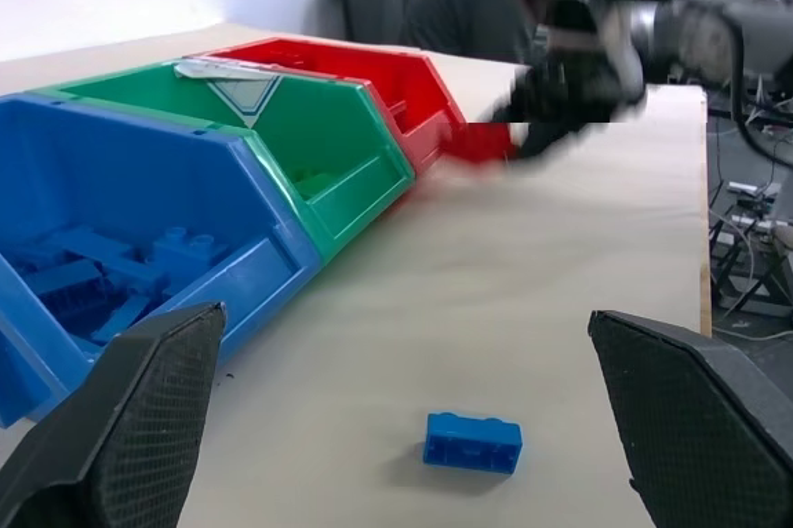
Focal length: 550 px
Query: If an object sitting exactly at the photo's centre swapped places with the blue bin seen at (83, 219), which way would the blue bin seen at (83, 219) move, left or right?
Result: Right
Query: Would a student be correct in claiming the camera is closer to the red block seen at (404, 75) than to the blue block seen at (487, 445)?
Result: No
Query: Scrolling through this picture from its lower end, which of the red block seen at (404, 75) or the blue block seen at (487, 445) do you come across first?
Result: The blue block
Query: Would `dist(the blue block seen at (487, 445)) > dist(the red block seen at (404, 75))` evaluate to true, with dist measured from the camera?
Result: No
